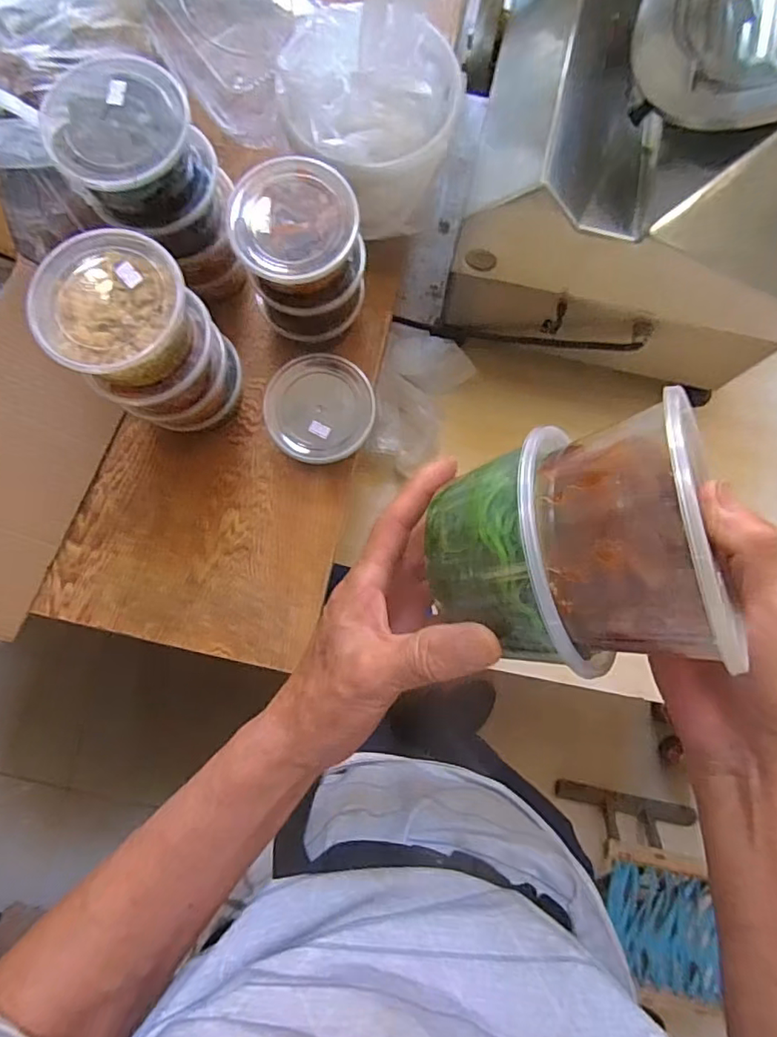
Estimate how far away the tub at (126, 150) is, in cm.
46.0
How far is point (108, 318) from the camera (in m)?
0.408
